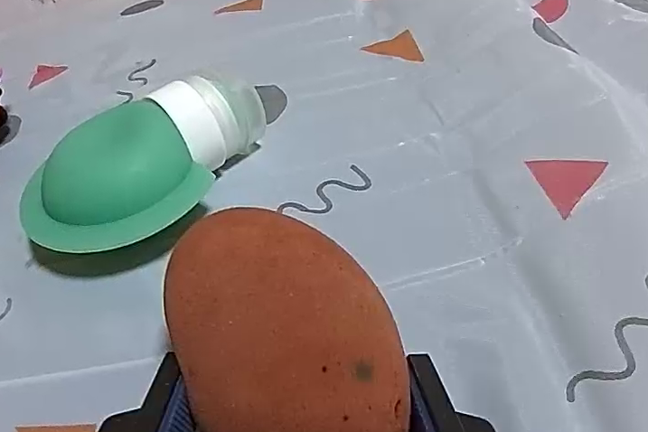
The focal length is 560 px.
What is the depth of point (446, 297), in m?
0.147
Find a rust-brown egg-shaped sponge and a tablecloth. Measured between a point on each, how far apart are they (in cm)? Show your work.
Rust-brown egg-shaped sponge: pixel (291, 369), depth ≈ 9.6 cm
Tablecloth: pixel (571, 61), depth ≈ 20.4 cm
Difference in the image plane ≈ 14.8 cm
Depth difference = 20.4 - 9.6 = 10.8 cm
Total distance = sqrt(difference in the image plane^2 + depth difference^2) = sqrt(14.8^2 + 10.8^2) = 18.3 cm
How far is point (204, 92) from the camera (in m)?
0.190
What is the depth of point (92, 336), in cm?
15.6
